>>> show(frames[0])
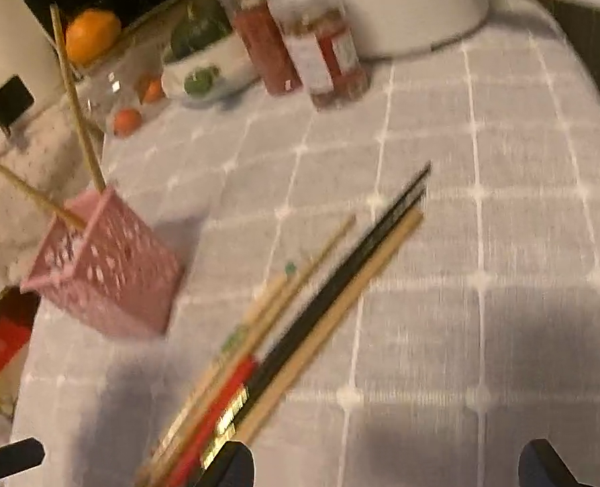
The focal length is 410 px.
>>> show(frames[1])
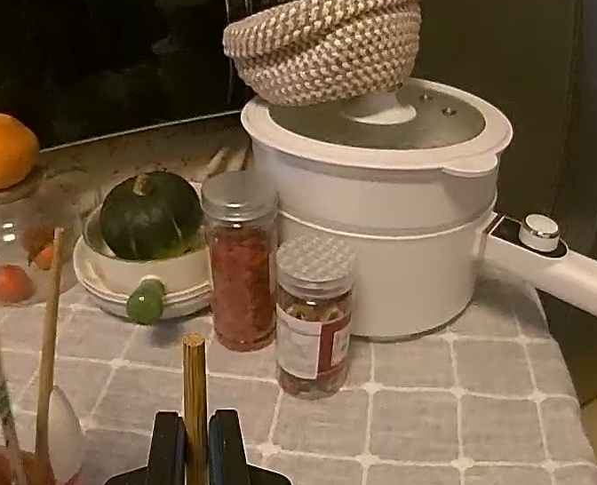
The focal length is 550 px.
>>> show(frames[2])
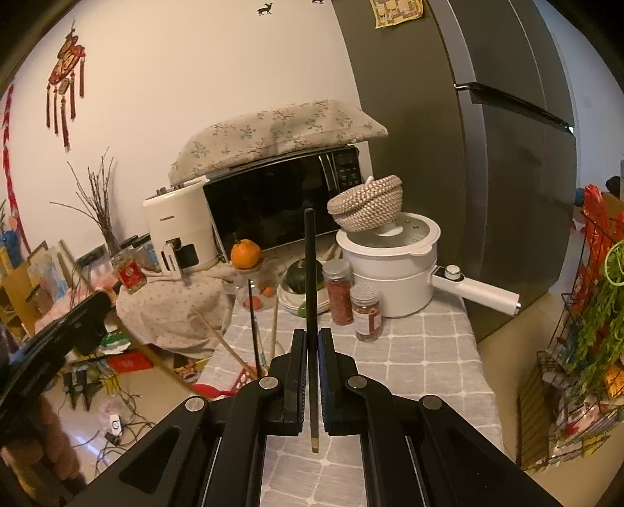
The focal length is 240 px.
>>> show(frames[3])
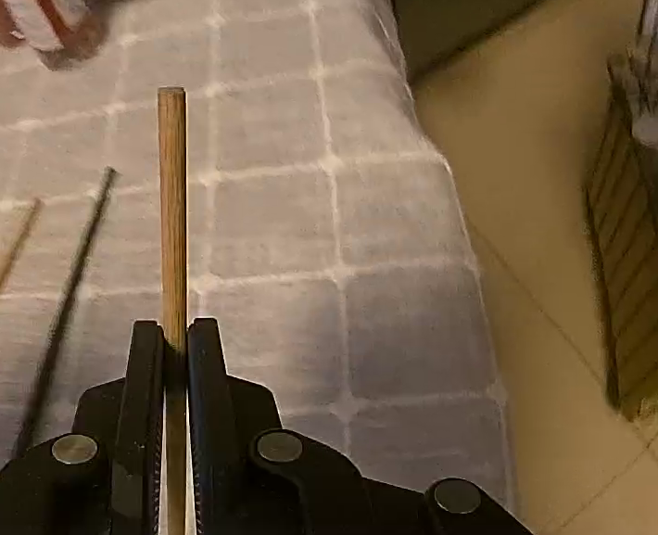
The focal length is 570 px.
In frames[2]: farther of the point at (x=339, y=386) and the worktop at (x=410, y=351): worktop at (x=410, y=351)
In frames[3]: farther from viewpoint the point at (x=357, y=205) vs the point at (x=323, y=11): point at (x=323, y=11)
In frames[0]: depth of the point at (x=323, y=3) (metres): 0.30
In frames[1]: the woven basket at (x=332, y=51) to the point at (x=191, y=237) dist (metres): 0.22
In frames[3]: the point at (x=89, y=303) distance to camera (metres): 0.30
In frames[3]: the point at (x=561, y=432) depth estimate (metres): 0.54
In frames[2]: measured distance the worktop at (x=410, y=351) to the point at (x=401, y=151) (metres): 0.63
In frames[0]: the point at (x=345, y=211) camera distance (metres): 0.29
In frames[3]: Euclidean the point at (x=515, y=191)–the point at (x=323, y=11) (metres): 0.38
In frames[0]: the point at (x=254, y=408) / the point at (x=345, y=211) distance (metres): 0.15
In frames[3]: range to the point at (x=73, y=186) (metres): 0.34
